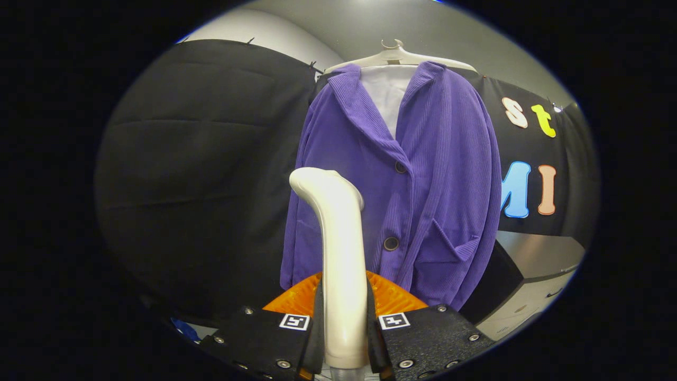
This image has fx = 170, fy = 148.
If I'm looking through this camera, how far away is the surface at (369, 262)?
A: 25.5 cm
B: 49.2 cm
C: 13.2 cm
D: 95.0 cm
A
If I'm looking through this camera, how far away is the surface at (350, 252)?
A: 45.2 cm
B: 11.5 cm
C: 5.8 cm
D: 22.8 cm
B
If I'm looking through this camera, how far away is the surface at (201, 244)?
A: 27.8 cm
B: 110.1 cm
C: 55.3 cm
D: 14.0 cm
C
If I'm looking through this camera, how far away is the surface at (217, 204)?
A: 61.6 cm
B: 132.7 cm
A
